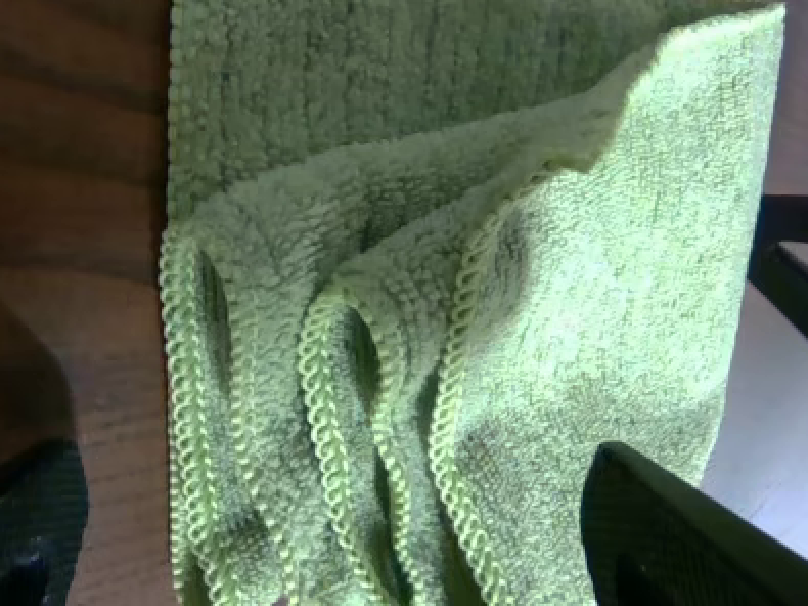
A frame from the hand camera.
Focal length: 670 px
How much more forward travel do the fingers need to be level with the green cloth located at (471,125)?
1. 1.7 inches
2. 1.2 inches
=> 1. 1.7 inches
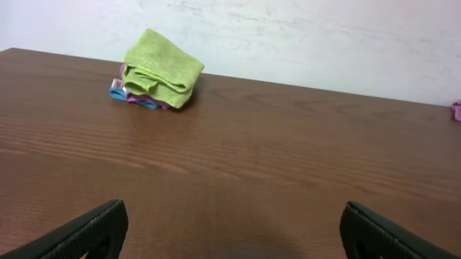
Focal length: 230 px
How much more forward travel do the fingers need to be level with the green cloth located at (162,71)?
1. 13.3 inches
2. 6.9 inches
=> 1. 13.3 inches
